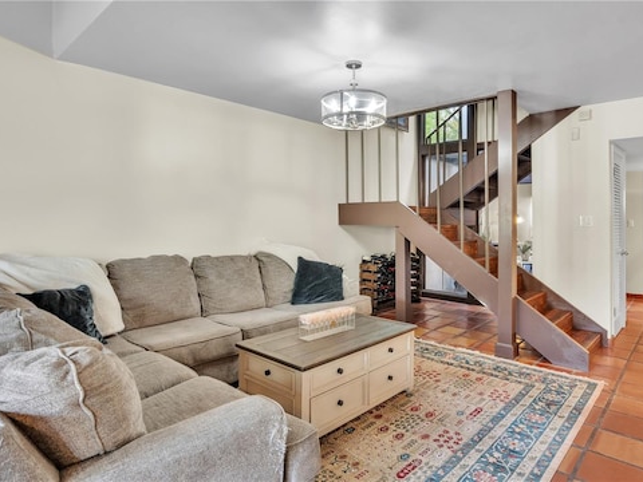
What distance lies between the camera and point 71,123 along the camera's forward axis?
3.20 meters

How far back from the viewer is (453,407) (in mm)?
2512

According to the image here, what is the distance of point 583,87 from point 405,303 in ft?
8.97

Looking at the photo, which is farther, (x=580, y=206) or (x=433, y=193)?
(x=433, y=193)

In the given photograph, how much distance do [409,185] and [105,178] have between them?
4077mm

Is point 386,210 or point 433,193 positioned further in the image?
point 433,193

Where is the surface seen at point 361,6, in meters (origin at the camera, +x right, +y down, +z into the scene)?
(0.22, -1.28, 2.17)

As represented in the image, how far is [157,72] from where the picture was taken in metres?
3.35

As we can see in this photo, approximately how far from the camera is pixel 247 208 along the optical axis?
4276mm

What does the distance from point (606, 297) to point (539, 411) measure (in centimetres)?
205

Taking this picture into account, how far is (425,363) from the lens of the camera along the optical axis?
330cm

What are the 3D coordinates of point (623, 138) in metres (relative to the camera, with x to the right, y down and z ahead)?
(2.89, -0.98, 3.59)

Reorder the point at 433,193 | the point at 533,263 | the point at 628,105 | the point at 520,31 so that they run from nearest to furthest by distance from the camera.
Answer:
the point at 520,31 < the point at 628,105 < the point at 533,263 < the point at 433,193

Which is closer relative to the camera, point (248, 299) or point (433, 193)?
point (248, 299)

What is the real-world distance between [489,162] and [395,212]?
4.41 ft

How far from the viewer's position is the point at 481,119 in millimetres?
6039

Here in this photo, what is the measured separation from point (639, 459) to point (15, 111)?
14.2ft

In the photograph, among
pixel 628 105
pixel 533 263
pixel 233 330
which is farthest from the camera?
pixel 533 263

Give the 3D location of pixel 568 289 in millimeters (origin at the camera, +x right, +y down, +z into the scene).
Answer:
(2624, 519, 4036)

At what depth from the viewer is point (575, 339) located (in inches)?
143

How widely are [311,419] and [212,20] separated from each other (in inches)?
92.3

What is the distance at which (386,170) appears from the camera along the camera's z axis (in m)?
5.70

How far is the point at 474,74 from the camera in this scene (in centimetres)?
311
